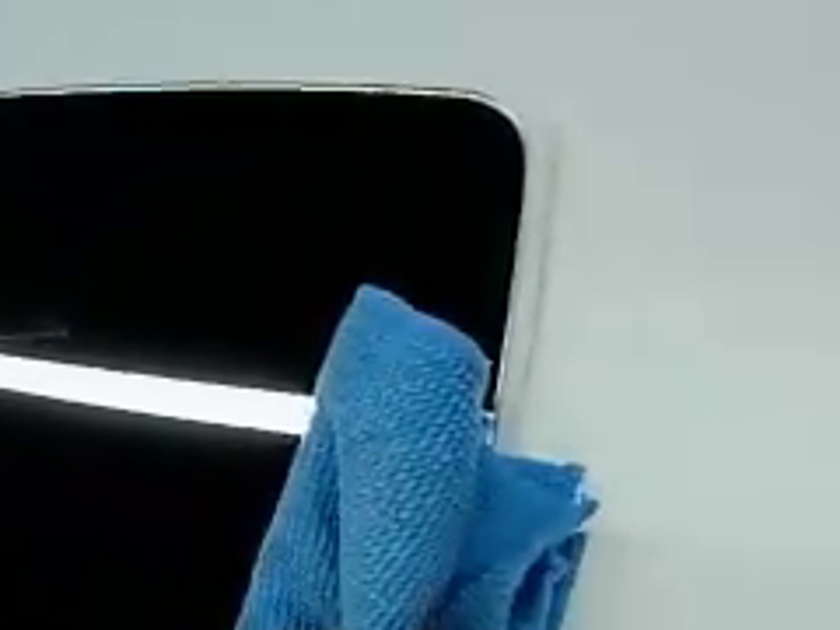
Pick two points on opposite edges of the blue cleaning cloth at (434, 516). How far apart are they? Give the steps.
True size ~ 4.9 cm
Edge pixels: (291, 468), (577, 564)
Size in the image = sqrt((577 - 291)**2 + (564 - 468)**2) = 302 px
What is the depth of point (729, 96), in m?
0.156
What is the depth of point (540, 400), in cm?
14.0
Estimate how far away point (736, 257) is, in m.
0.142
